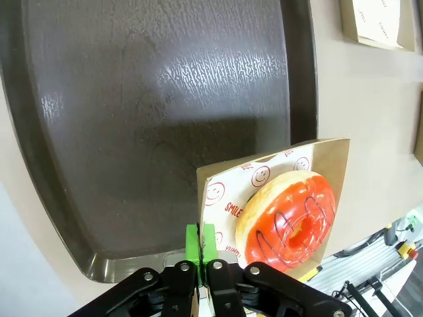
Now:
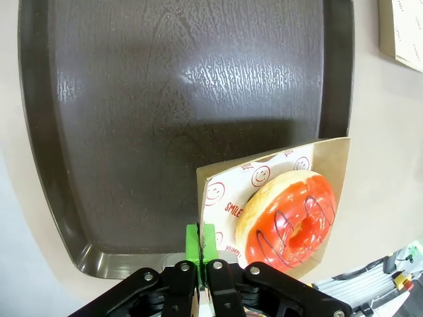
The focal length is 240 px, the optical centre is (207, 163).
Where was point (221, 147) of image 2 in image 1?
[199, 149]
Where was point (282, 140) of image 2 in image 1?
[255, 136]
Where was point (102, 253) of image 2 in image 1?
[107, 260]
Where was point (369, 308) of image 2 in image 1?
[378, 280]
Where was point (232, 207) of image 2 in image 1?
moved
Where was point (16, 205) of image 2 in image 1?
[22, 227]
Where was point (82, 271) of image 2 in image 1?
[91, 278]
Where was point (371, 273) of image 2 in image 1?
[373, 247]
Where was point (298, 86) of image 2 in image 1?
[264, 82]
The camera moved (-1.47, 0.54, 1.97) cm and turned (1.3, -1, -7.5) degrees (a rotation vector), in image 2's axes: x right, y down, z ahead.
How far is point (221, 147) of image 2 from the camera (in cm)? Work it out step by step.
Match in image 1: (199, 149)
Lens distortion: small
Corrected for the turn = (199, 149) rotated by (-1.3, 1, 7.5) degrees = (205, 154)
Shift in x = 205 - 221 = -16 px
Pixels from centre = 205 - 207 = -2 px
Depth = (focal length · move right - pixels from centre · move ahead) / shift = (240 · (-1.47) - (-2) · 1.97) / (-16) = (-352.8 - (-3.94)) / (-16) = -348.86 / (-16) = 21.8 cm
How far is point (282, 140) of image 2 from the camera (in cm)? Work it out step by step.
Match in image 1: (255, 136)
Lens distortion: small
Corrected for the turn = (255, 136) rotated by (-1.3, 1, 7.5) degrees = (262, 148)
Shift in x = 262 - 282 = -20 px
Pixels from centre = 262 - 207 = 55 px
Depth = (focal length · move right - pixels from centre · move ahead) / shift = (240 · (-1.47) - 55 · 1.97) / (-20) = (-352.8 - 108.35) / (-20) = -461.15 / (-20) = 23.1 cm
